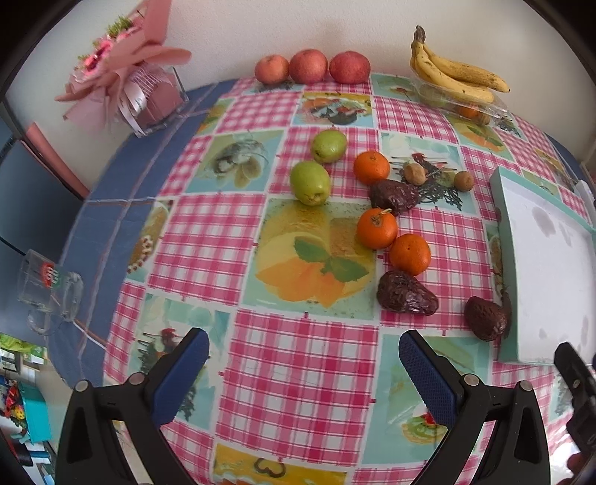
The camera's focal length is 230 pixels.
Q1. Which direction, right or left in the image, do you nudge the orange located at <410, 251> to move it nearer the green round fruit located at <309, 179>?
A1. left

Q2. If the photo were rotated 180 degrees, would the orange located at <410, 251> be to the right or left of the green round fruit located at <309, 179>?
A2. left

